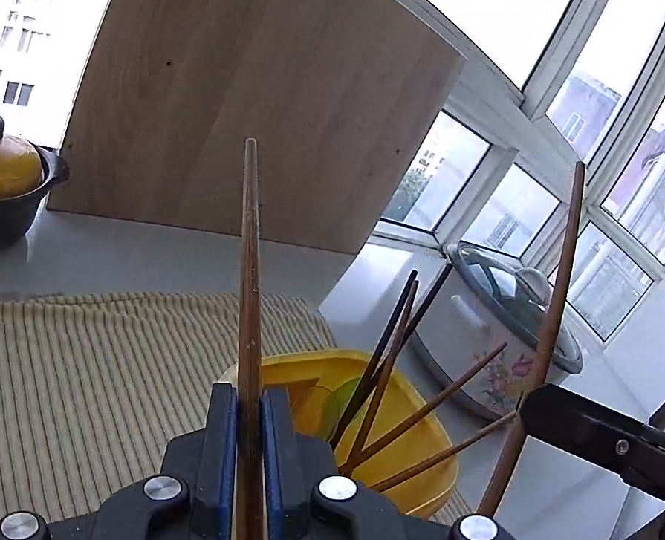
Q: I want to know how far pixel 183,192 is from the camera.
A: Maybe 0.561m.
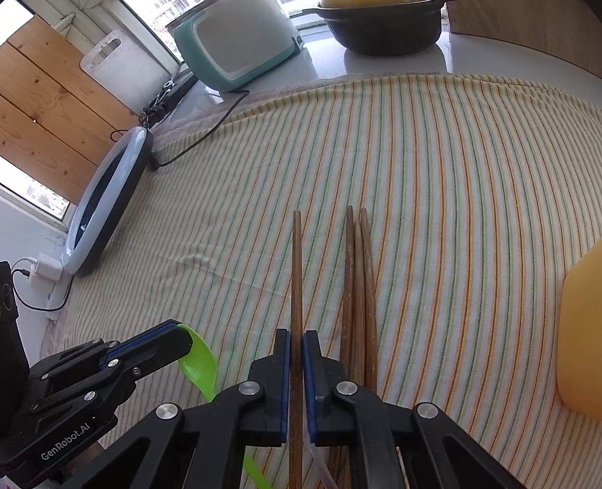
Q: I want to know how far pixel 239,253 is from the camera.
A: Maybe 0.195m.
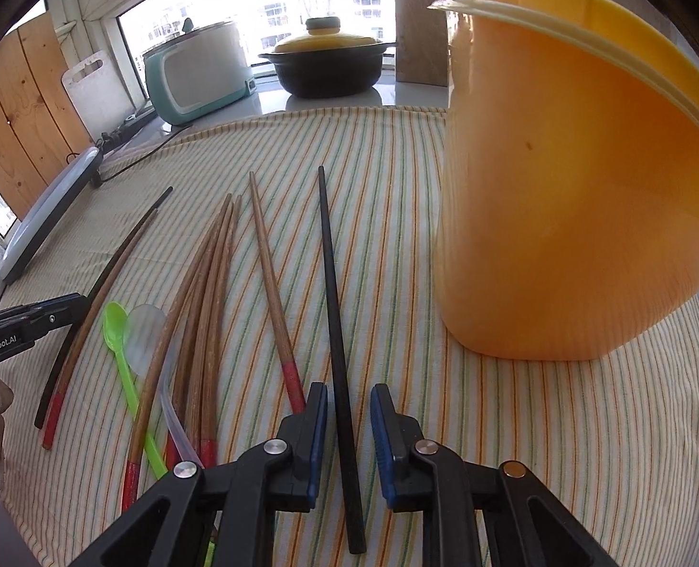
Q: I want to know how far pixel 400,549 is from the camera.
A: Maybe 0.080m.
